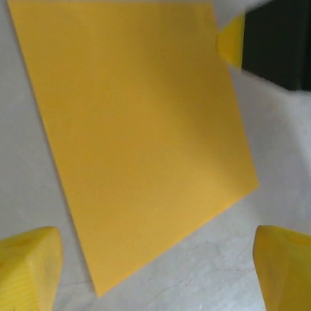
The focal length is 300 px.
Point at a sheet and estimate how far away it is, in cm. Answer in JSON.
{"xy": [136, 121], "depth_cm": 22.2}
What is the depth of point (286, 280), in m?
0.073
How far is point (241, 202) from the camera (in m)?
0.287
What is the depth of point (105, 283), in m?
0.193
